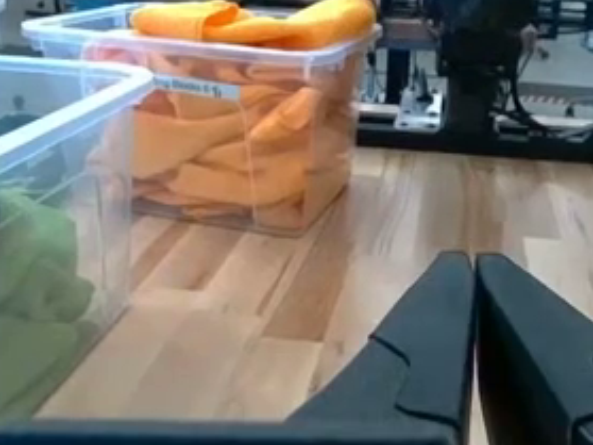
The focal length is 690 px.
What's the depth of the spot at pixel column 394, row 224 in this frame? approx. 0.580 m
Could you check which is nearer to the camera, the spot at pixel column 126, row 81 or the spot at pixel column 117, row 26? the spot at pixel column 126, row 81
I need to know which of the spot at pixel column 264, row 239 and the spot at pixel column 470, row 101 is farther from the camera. the spot at pixel column 470, row 101
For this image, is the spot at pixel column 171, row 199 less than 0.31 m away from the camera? no
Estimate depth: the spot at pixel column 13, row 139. approx. 0.306 m
